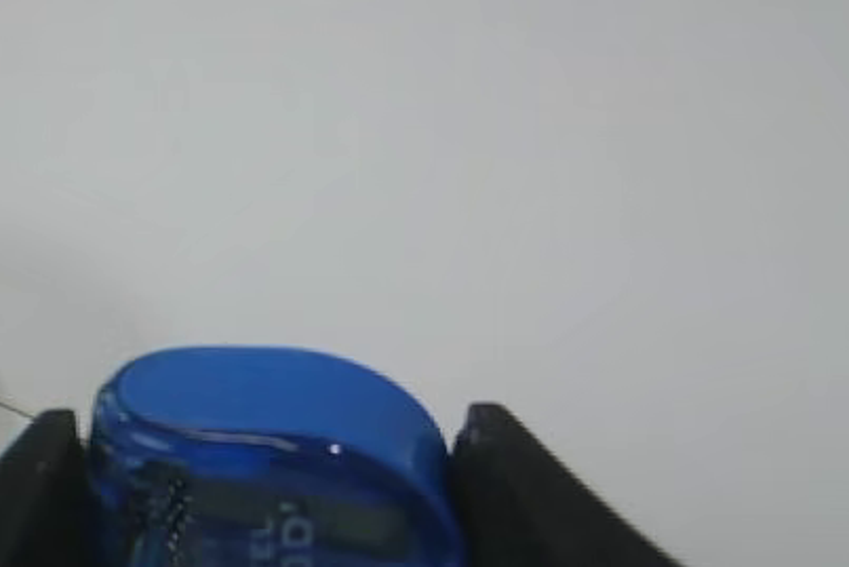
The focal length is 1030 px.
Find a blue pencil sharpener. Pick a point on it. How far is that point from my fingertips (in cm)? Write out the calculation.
Where the fingertips would meet: at (263, 436), depth ≈ 12.1 cm
Blue pencil sharpener: at (281, 538), depth ≈ 10.5 cm
Forward = object depth − fingertip depth = 10.5 − 12.1 = -1.6 cm
Right of the fingertips ≈ 0.2 cm
Down from the fingertips ≈ 0.7 cm
Distance = √(forward² + right² + down²) = √((-1.6)² + 0.2² + 0.7²) = 1.8 cm
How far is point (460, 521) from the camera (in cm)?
10.8
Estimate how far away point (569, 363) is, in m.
0.346
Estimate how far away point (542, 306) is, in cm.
37.2
